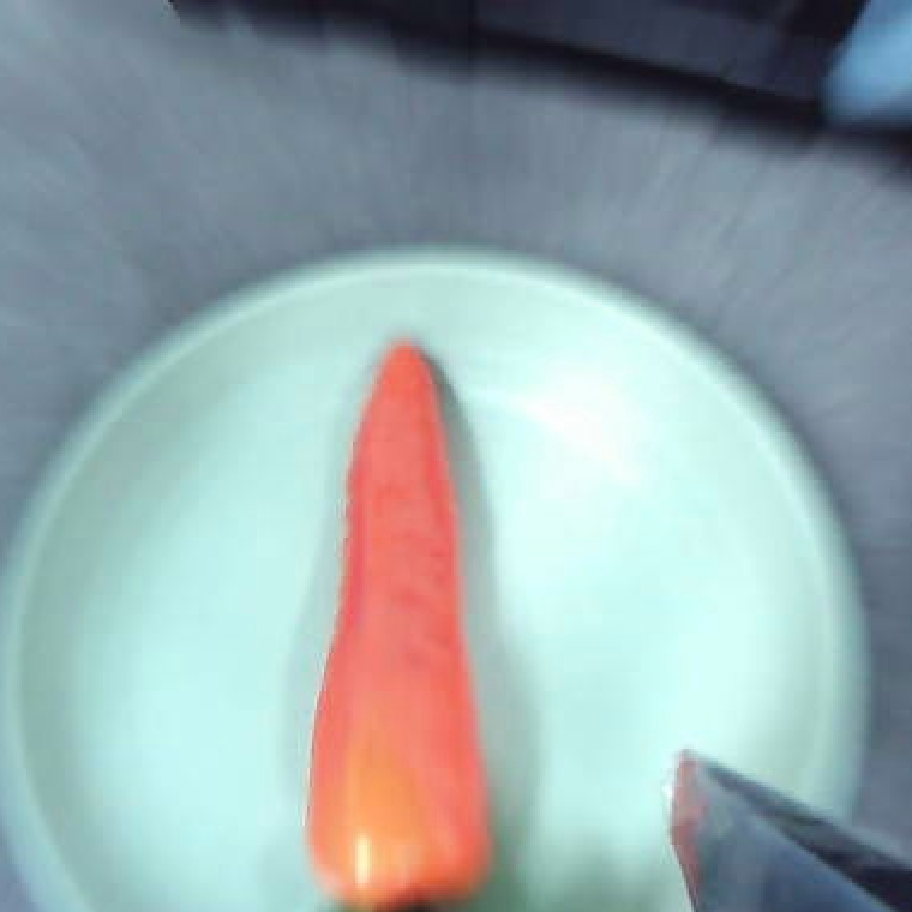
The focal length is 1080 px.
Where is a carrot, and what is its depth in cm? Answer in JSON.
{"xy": [399, 838], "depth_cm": 22.7}
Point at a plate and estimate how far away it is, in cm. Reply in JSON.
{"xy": [661, 589], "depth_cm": 25.9}
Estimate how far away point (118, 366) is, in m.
0.308
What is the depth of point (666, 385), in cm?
25.3
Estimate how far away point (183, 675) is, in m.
0.282
